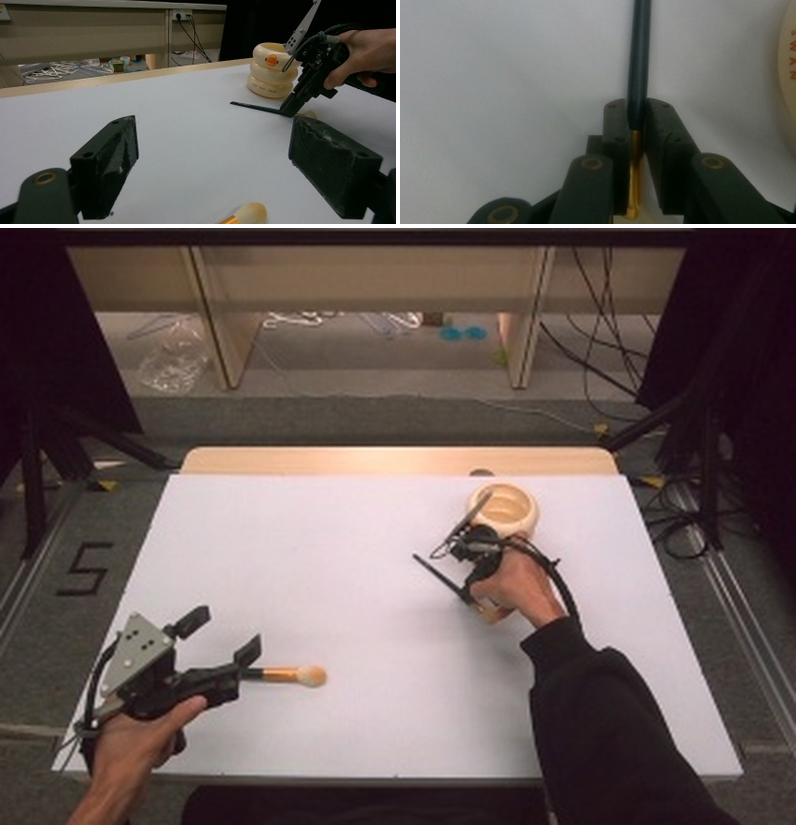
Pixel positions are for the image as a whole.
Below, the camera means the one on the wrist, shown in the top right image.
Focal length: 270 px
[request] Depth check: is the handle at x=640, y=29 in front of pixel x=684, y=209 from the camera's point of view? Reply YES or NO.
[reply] NO.
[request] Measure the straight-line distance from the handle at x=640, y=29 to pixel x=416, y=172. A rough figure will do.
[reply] About 0.12 m.
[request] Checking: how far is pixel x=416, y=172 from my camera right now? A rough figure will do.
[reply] Its depth is about 0.13 m.
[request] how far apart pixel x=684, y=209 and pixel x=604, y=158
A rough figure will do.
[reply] Roughly 0.03 m in a straight line.
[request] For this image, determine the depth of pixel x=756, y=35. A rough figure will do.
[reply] It's 0.11 m away.
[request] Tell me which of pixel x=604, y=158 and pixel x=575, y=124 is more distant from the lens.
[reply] Probably pixel x=575, y=124.
